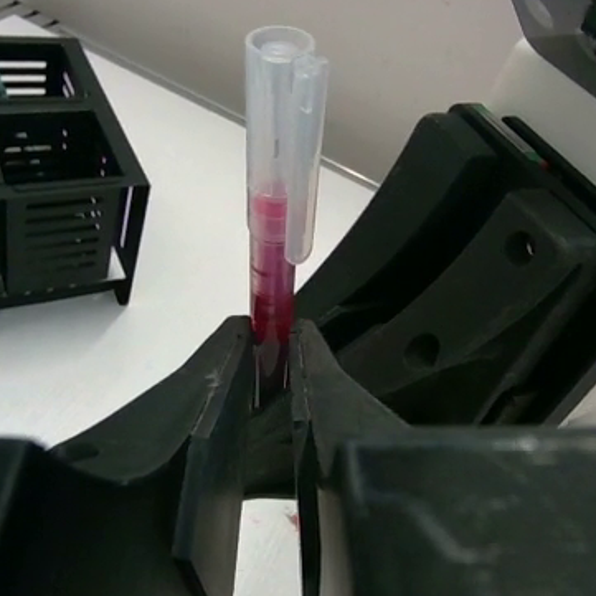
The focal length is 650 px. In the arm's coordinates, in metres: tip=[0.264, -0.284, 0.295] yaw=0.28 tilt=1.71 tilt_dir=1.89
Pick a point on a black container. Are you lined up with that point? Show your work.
Black container: at (61, 210)
Where the gripper would land if it went straight down: (269, 331)
Gap right in the image ≈ -0.101 m
Gap up in the image ≈ 0.238 m
Image right, in the arm's axes = (cos(yaw), sin(yaw)) = (cos(0.28), sin(0.28)) = (0.961, 0.276)
Image up, in the arm's axes = (-sin(yaw), cos(yaw)) = (-0.276, 0.961)
Move = gap right × image right + gap up × image up = -0.101 × (0.961, 0.276) + 0.238 × (-0.276, 0.961) = (-0.163, 0.201) m
Target = tip + move = (0.264, -0.284) + (-0.163, 0.201) = (0.101, -0.083) m
Distance to move = √((-0.163)² + 0.201²) = 0.259 m
Lined up (within 0.02 m)? 0.259 ≥ 0.02, so no
